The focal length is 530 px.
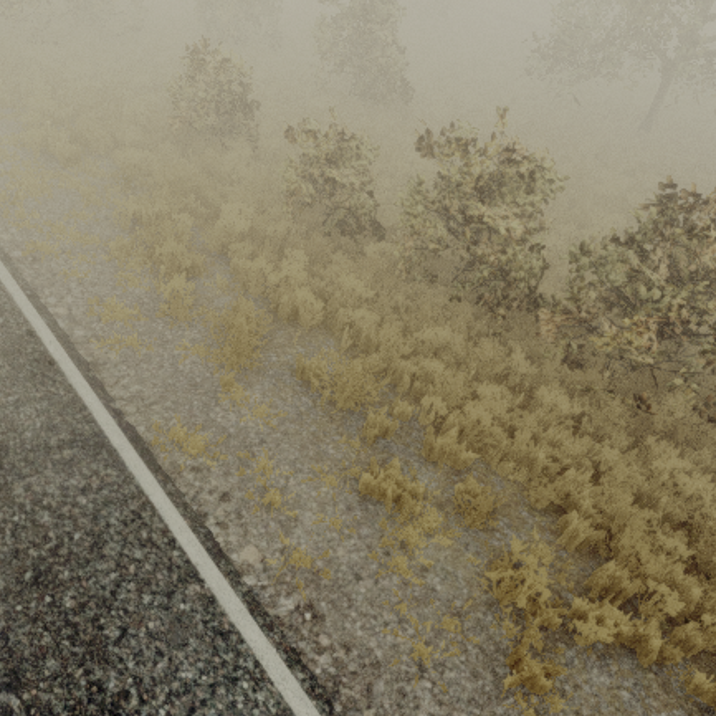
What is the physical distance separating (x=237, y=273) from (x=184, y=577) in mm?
5713

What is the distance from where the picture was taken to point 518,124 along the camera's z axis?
2028cm

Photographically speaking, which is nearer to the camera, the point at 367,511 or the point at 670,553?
the point at 367,511

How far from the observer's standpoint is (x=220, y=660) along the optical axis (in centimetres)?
393

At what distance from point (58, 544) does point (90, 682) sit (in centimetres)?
129

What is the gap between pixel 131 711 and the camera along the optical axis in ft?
11.4

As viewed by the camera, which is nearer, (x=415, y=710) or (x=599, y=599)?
(x=415, y=710)

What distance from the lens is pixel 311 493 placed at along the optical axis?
18.8ft

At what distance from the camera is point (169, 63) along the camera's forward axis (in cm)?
1834

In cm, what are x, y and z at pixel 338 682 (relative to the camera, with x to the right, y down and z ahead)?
(-17, 273, 414)

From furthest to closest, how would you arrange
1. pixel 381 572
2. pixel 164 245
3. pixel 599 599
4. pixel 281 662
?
1. pixel 164 245
2. pixel 599 599
3. pixel 381 572
4. pixel 281 662

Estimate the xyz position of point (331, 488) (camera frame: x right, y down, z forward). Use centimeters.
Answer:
(-31, 150, 584)

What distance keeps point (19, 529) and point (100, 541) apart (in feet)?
2.33

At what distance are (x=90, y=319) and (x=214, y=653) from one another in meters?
5.14

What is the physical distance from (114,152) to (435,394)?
9.02 m

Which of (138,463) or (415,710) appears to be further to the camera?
(138,463)

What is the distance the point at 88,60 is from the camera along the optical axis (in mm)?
17366

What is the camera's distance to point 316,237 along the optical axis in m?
9.70

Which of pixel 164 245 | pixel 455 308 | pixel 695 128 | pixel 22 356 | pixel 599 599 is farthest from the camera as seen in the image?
pixel 695 128

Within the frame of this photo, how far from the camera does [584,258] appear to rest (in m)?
8.10

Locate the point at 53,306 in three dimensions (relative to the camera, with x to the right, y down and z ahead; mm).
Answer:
(-4308, -699, 7289)

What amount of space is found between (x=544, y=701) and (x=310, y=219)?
9080 mm

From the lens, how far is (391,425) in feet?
21.4
